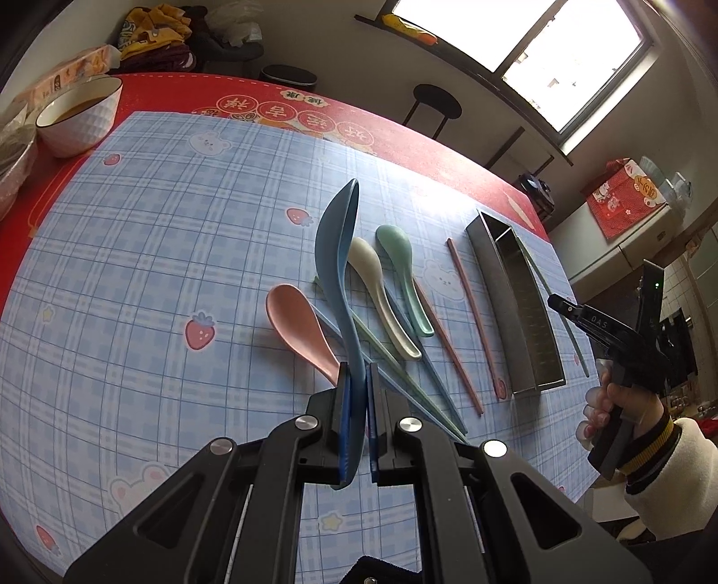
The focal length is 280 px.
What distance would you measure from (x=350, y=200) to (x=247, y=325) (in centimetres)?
14.0

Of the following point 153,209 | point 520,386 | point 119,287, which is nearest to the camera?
point 119,287

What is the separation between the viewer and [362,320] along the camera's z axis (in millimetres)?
256

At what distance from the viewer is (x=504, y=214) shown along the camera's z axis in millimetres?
542

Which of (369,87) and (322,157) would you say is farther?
(369,87)

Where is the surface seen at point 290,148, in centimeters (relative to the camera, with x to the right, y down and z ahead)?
(-9.3, -20.9, 33.7)

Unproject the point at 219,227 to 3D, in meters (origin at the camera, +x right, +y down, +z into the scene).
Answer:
(-0.132, -0.068, 0.236)

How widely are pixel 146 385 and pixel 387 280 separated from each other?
0.809 ft

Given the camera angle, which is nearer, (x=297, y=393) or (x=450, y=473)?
(x=450, y=473)

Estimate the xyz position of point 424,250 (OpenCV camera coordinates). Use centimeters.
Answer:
(8.7, -6.1, 34.4)

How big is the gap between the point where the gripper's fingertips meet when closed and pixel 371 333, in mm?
115

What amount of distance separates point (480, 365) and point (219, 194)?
348 millimetres

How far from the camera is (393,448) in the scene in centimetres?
7.3

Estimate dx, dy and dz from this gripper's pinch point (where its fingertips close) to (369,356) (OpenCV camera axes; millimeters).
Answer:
(11, 16, 110)

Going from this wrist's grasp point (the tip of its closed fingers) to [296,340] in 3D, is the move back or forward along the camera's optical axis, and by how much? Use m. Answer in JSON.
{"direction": "forward", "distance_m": 0.077}

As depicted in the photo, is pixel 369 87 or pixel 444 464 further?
pixel 369 87

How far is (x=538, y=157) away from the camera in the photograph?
4.202 ft

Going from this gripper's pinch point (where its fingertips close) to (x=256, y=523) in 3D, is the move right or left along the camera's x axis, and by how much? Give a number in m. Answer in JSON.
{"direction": "left", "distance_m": 0.020}

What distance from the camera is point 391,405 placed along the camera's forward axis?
3.71 inches

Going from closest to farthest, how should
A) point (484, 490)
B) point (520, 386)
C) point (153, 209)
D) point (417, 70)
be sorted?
1. point (484, 490)
2. point (153, 209)
3. point (520, 386)
4. point (417, 70)

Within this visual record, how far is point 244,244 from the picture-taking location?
9.46 inches

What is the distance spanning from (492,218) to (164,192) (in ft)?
1.52

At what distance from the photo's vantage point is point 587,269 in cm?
135.7

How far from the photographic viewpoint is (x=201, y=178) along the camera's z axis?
25.3cm

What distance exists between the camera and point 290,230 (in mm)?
270

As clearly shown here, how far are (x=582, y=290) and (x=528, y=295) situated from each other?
1.80 metres

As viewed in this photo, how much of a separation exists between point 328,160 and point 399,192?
11.4cm
